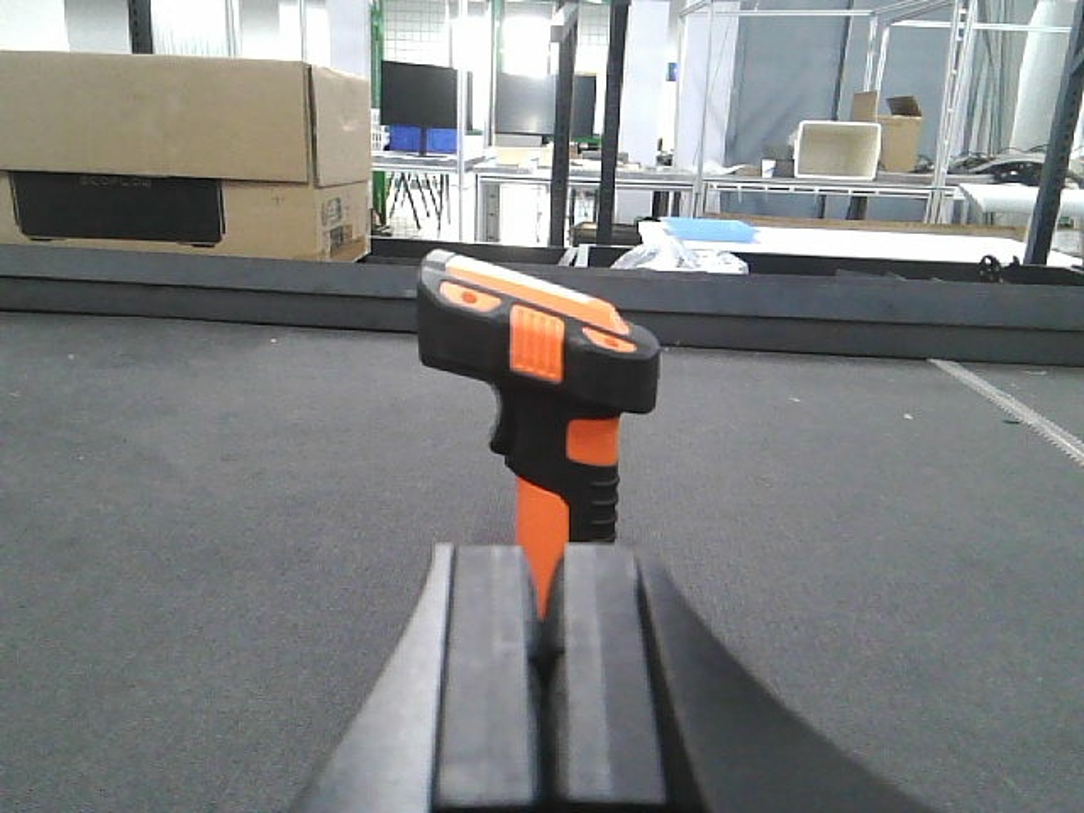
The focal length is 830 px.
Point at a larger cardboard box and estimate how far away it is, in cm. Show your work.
Location: (261, 143)
Endpoints: (179, 249), (188, 58)
Span in pixels = √((188 - 179)² + (249 - 58)²) = 191 px
Actual span ≈ 21.9 cm
Distance = focal length × actual span / span in pixels = 830 × 21.9 / 191 = 95.2 cm
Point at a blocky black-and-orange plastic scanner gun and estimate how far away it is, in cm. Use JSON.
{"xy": [573, 693], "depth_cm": 8.4}
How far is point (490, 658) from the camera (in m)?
0.089
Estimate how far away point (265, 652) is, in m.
0.395
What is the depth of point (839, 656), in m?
0.404
